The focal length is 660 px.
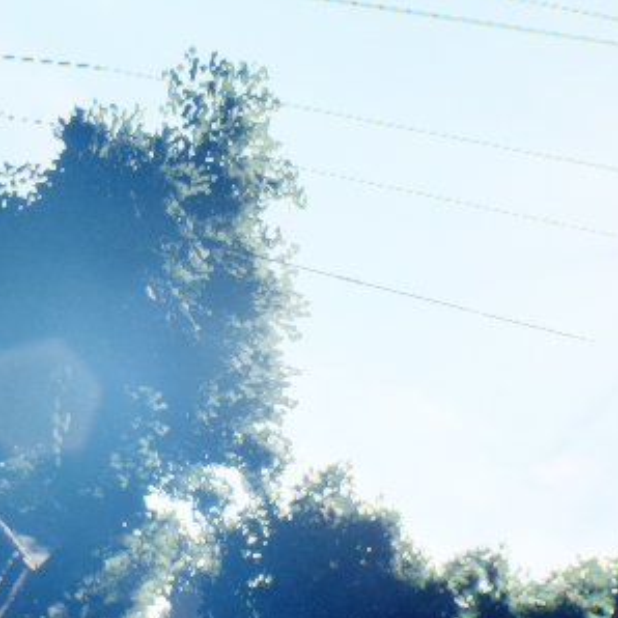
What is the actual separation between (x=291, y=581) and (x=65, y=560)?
2344 cm

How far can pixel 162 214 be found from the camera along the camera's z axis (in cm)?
3169

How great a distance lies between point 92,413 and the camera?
3326 centimetres

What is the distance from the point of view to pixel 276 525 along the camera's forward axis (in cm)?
5826

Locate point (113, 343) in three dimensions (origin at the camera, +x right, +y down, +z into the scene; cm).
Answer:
(-1018, 181, 3292)

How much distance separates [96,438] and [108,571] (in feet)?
30.3

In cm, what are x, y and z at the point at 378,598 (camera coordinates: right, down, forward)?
(502, 2220, 5055)

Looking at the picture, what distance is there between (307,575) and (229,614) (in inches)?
285

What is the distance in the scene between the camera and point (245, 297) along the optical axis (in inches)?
1640

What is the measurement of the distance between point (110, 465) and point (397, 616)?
31.9 metres

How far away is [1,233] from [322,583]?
39.0 m

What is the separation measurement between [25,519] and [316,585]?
2874 cm

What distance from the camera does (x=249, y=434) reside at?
163ft

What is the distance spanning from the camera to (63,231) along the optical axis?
100.0ft

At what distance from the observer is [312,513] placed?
189 ft

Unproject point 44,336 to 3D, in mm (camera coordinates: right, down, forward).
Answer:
(-12138, 1302, 28735)

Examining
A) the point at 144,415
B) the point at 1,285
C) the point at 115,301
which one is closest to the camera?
the point at 1,285

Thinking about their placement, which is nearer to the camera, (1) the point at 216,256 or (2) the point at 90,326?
(2) the point at 90,326

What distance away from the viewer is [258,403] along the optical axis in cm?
4782

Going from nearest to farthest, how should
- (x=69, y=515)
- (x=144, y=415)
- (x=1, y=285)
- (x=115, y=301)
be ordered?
1. (x=1, y=285)
2. (x=115, y=301)
3. (x=69, y=515)
4. (x=144, y=415)

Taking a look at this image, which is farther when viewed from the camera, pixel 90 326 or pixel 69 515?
pixel 69 515

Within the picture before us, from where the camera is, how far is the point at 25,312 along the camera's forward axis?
28963 millimetres

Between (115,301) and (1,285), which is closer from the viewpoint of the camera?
(1,285)
